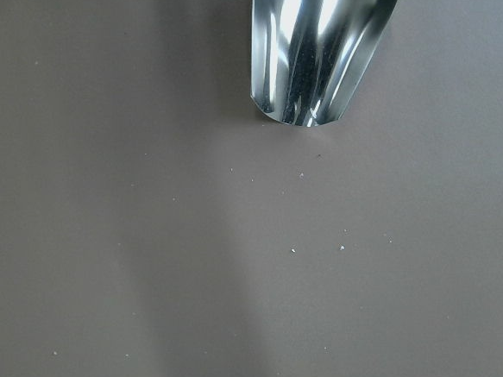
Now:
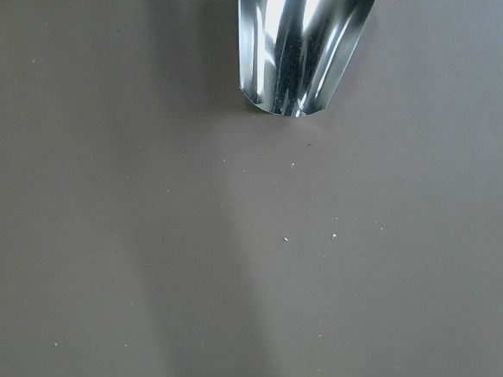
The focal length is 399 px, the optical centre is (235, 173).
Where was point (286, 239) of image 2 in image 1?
[294, 250]
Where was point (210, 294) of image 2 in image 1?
[214, 305]
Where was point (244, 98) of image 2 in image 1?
[254, 107]
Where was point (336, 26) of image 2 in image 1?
[352, 35]
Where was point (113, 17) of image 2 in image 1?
[120, 19]
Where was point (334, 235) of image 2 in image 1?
[342, 247]
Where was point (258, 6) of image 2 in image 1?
[272, 13]
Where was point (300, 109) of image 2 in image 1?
[313, 119]
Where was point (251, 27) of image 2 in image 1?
[264, 34]
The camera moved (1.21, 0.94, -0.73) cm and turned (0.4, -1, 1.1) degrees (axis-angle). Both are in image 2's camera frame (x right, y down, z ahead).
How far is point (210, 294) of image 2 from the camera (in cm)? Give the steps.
Same point in image 1: (214, 305)
Lens distortion: small
Corrected for the turn = (214, 305) rotated by (-0.4, 1, -1.1) degrees = (224, 308)
Disparity in x = 224 - 210 = 14 px
Pixels from centre = 224 - 235 = -11 px
Depth = (focal length × move right - pixels from centre × move ahead) / disparity = (399 × 1.21 - (-11) × (-0.73)) / 14 = (482.79 - 8.03) / 14 = 474.76 / 14 = 33.9 cm
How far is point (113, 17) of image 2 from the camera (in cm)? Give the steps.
Same point in image 1: (120, 19)
Lens distortion: small
Corrected for the turn = (120, 19) rotated by (-0.4, 1, -1.1) degrees = (125, 25)
Disparity in x = 125 - 113 = 12 px
Pixels from centre = 125 - 235 = -110 px
Depth = (focal length × move right - pixels from centre × move ahead) / disparity = (399 × 1.21 - (-110) × (-0.73)) / 12 = (482.79 - 80.3) / 12 = 402.49 / 12 = 33.5 cm
